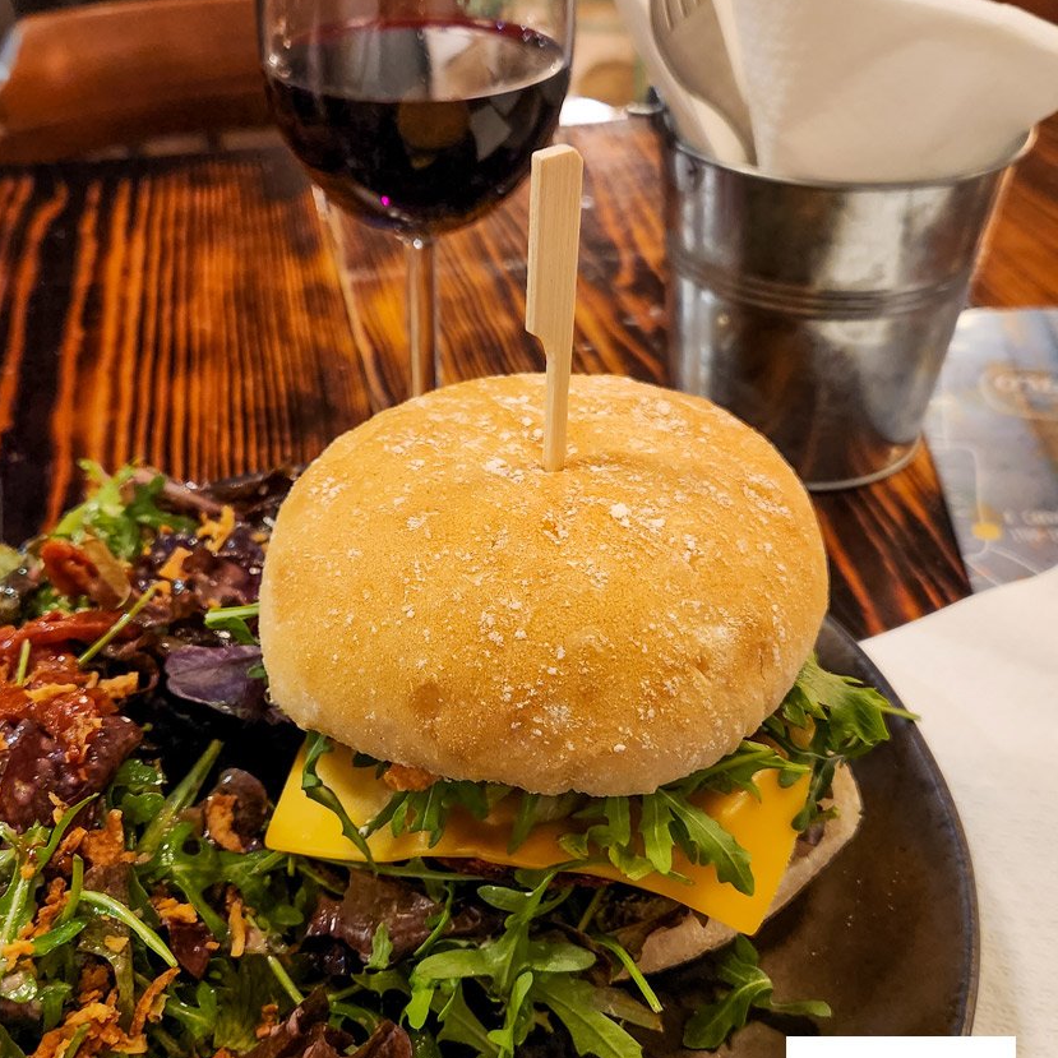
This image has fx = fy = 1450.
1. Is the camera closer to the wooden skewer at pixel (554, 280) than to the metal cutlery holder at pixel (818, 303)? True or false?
True
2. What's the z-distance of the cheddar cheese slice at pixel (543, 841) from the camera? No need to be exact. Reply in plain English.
The camera is 30 centimeters from the cheddar cheese slice at pixel (543, 841).
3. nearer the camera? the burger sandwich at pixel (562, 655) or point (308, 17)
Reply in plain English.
The burger sandwich at pixel (562, 655) is the nearer one.
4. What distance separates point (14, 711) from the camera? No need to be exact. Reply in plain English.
33 centimeters, roughly.
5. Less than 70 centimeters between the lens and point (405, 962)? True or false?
True
